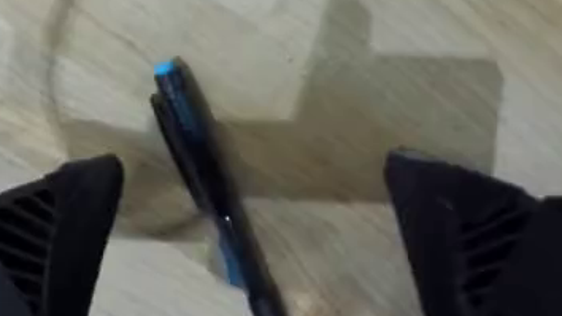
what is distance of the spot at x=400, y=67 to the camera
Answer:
Roughly 0.193 m
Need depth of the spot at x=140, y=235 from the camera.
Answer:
Roughly 0.226 m
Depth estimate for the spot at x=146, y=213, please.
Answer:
Roughly 0.222 m
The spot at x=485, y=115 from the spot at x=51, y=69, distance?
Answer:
Roughly 0.151 m
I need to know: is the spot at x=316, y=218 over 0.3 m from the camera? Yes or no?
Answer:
No
